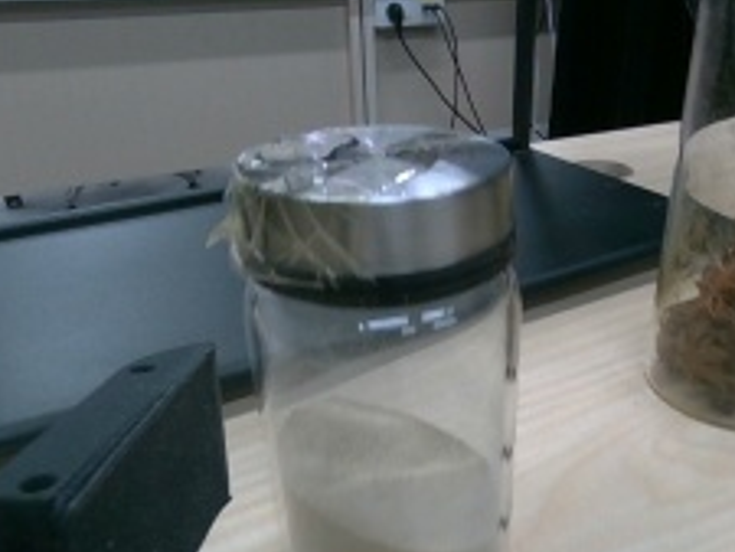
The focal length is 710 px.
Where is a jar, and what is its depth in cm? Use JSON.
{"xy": [374, 220], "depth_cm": 11.7}
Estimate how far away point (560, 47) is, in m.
1.477
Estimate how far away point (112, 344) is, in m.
0.266
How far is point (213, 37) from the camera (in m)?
1.445
